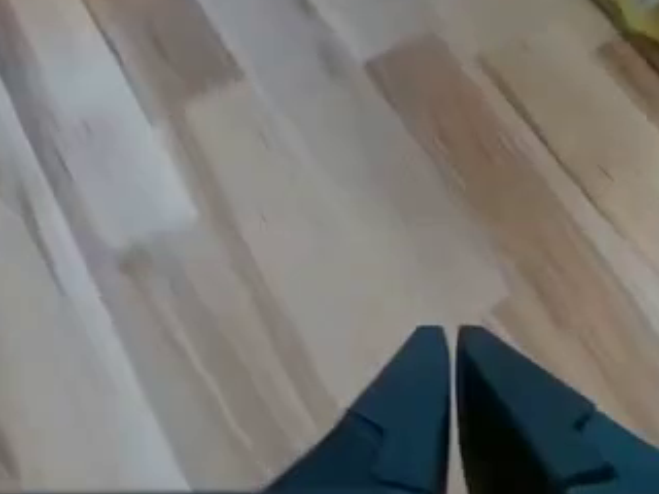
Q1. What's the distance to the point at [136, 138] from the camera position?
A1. Somewhere near 27.7 cm.

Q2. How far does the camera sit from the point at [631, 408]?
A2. It's roughly 22.2 cm from the lens.

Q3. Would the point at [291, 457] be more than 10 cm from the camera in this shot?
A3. Yep

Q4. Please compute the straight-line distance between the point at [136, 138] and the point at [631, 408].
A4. My estimate is 21.4 cm.

